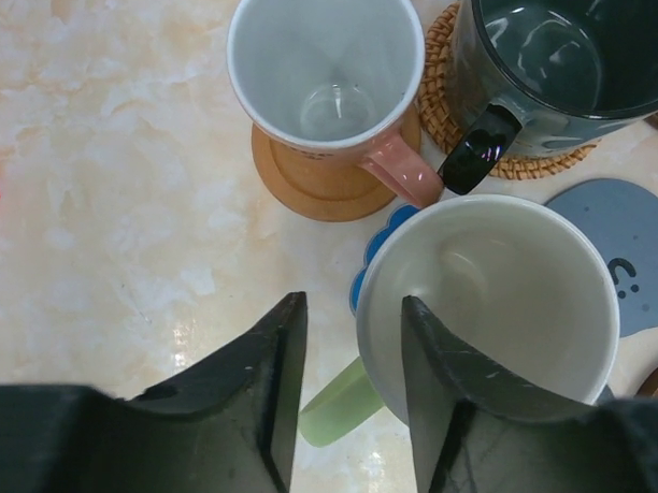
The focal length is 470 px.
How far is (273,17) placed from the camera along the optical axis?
168mm

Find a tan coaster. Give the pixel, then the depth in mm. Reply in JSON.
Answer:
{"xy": [312, 194], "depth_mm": 248}

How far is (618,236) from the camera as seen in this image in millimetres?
236

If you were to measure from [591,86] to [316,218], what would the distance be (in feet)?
0.510

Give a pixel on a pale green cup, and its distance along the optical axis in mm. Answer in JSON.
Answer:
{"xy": [489, 302], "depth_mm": 181}

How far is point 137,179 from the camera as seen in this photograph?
0.262m

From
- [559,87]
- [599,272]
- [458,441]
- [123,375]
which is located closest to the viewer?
[458,441]

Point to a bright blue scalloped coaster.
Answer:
(369, 254)

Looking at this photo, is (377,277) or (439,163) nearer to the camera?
(377,277)

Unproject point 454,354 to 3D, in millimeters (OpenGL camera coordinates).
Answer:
(26, -22, -93)

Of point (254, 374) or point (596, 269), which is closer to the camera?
point (254, 374)

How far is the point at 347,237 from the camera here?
251 millimetres

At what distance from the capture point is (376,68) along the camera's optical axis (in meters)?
0.199

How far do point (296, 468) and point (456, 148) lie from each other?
0.186 meters

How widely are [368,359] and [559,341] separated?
0.220 ft

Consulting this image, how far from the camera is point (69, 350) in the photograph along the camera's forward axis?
261mm

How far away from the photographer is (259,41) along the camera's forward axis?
0.169 m

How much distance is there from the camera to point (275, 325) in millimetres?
112

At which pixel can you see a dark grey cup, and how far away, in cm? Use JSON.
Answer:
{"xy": [586, 55], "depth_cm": 22.8}

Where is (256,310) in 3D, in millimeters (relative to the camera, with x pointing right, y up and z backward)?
(-39, -35, -254)

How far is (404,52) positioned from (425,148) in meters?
0.088
